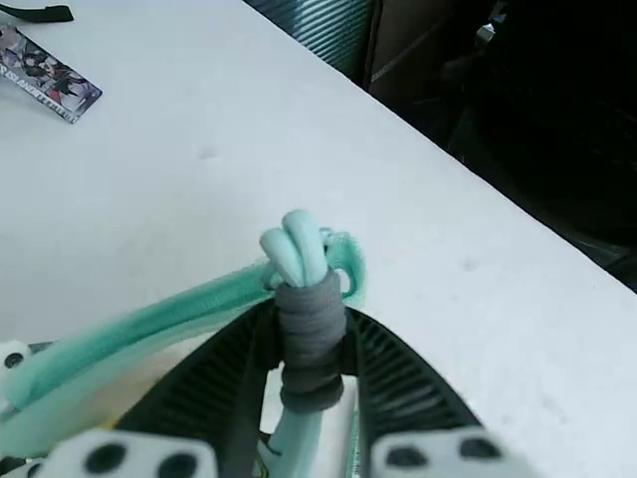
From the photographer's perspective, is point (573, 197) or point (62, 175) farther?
point (573, 197)

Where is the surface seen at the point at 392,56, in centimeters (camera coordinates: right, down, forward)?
(16.0, -46.2, 113.5)

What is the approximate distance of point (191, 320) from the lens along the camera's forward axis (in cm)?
14.8

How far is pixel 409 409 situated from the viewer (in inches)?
3.50

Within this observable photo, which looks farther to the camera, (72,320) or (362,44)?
(362,44)

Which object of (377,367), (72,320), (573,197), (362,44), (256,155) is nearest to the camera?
(377,367)

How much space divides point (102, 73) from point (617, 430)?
0.59 meters

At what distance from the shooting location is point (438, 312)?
40.3 centimetres

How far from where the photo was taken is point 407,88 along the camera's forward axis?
1320 mm

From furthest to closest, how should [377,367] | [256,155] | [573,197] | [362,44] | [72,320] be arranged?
1. [362,44]
2. [573,197]
3. [256,155]
4. [72,320]
5. [377,367]

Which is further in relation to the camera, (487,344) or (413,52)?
(413,52)

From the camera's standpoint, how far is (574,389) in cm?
39.1

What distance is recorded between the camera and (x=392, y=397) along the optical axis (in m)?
0.09

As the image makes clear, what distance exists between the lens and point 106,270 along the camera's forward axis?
1.206ft

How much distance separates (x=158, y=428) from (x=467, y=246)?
0.40 metres

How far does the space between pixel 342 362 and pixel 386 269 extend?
29.5cm

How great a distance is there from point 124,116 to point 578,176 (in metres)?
0.65

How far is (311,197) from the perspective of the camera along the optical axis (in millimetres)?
439

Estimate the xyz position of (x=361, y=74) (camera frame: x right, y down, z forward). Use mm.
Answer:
(81, -410, 1116)

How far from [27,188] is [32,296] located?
10.2cm

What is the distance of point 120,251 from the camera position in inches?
14.86

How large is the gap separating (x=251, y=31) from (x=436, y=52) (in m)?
0.94

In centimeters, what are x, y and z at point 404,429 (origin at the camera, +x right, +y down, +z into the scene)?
(1.4, 3.5, 8.3)
